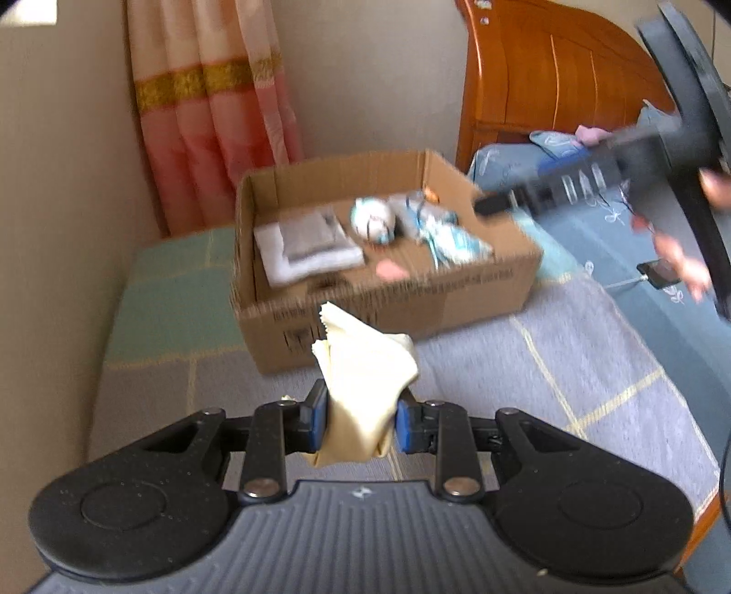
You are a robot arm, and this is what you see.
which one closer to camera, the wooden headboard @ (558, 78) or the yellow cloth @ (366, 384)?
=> the yellow cloth
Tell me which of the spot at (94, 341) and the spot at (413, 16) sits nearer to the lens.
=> the spot at (94, 341)
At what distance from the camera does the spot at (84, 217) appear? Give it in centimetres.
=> approximately 29.6 cm
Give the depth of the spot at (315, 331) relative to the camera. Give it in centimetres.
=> approximately 24.2 cm
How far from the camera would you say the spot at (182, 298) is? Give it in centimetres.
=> approximately 33.1 cm
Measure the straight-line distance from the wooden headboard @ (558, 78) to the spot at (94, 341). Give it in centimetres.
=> approximately 145.6 cm
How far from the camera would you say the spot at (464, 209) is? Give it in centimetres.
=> approximately 37.7 cm
